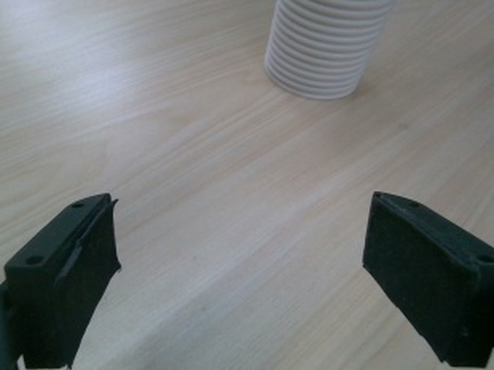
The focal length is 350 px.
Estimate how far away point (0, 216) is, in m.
0.172
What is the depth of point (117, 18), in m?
0.301
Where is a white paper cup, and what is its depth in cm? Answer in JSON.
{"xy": [325, 31], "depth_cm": 21.0}
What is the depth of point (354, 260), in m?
0.170
